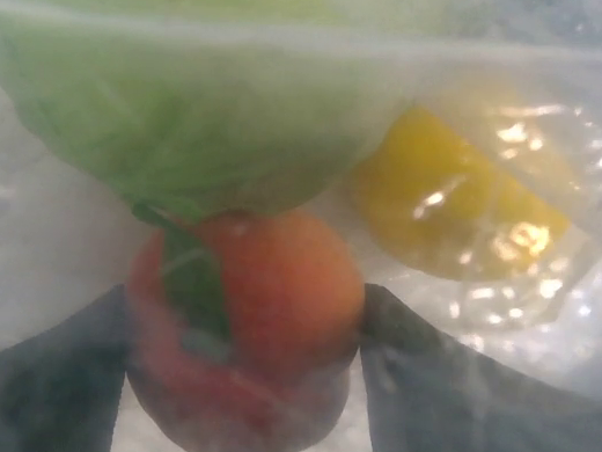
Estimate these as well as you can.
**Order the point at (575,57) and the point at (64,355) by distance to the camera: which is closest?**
The point at (64,355)

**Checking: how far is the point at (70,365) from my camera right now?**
9.2 cm

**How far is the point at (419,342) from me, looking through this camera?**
10.1 cm

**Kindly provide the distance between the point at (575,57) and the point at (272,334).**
19.7 cm

